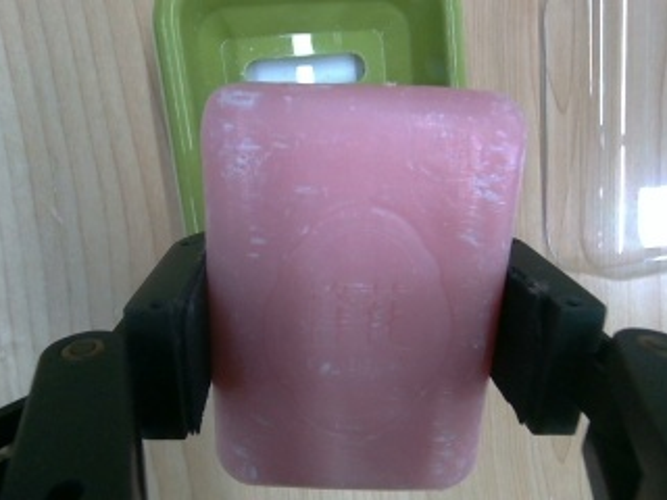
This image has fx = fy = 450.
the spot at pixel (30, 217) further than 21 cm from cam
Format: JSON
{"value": false}
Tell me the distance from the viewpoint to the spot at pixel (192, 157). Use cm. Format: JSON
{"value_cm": 13.1}
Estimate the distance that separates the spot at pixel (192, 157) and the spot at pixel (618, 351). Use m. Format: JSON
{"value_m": 0.112}
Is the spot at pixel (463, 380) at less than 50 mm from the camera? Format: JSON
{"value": false}
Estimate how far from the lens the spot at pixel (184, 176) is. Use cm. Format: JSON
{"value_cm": 13.1}
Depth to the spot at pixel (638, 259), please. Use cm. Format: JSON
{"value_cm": 19.6}
